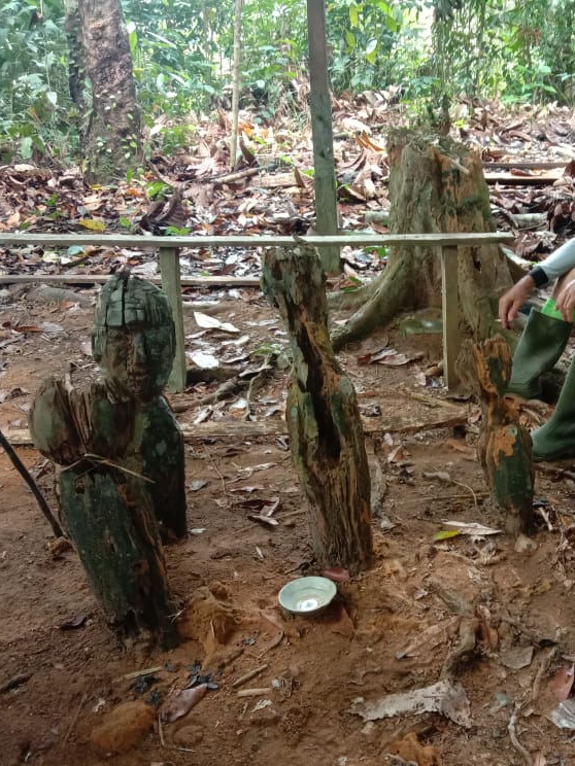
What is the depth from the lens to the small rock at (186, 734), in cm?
231.6
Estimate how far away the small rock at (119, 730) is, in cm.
231.3
